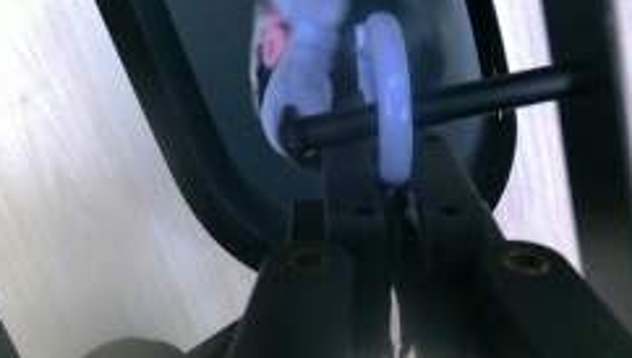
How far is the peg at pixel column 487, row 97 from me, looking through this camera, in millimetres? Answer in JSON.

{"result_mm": 91}

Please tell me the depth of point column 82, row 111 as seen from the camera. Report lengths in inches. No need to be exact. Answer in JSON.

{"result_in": 11}

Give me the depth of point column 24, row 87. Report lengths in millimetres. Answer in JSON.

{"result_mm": 280}

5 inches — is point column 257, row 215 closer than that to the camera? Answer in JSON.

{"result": false}

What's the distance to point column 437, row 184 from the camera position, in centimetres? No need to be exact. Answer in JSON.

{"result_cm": 9}

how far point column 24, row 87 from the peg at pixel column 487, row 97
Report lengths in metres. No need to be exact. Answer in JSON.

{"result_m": 0.26}

